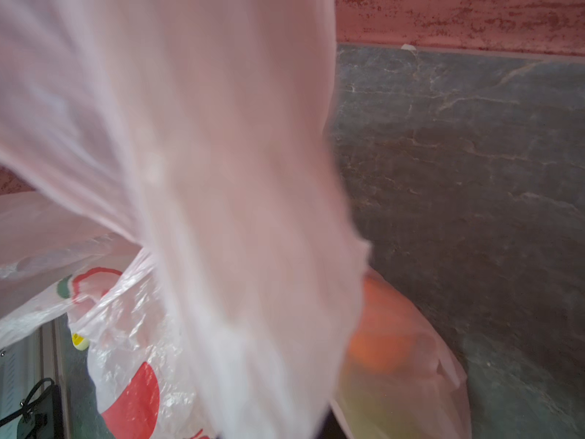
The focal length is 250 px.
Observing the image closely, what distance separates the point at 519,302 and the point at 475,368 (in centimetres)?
6.1

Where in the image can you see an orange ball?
(382,334)

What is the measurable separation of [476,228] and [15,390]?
2.334 ft

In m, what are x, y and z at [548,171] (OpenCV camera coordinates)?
(0.238, -0.043, 0.246)

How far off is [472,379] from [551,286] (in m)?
0.093

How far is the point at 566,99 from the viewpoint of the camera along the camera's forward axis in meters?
0.269

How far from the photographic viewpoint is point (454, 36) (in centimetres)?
36.7

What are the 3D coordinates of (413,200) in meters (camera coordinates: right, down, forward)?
(0.133, -0.020, 0.282)

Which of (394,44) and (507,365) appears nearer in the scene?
(507,365)

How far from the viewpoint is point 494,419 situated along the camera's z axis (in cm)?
19.1

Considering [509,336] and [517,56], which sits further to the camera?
[517,56]

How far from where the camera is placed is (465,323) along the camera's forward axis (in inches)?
8.65

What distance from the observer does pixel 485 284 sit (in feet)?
0.744

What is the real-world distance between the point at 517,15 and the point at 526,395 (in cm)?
37.8

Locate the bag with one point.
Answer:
[196,190]

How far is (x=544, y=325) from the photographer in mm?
202

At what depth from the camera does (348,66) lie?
0.428m

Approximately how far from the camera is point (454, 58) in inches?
13.65

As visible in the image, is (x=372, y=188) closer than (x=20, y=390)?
Yes
